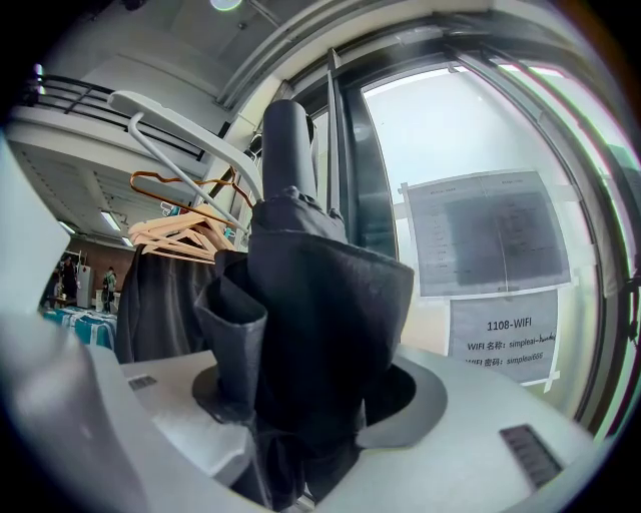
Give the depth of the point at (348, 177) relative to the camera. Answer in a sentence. The point at (348, 177) appears at a camera distance of 0.429 meters.
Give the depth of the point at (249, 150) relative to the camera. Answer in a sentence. The point at (249, 150) appears at a camera distance of 0.278 meters.
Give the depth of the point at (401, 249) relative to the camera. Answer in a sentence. The point at (401, 249) appears at a camera distance of 0.368 meters.
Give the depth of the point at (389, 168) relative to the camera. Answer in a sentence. The point at (389, 168) appears at a camera distance of 0.424 meters.
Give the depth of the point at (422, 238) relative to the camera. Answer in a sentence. The point at (422, 238) appears at a camera distance of 0.339 meters.
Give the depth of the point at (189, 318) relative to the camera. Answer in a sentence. The point at (189, 318) appears at a camera distance of 0.556 meters.
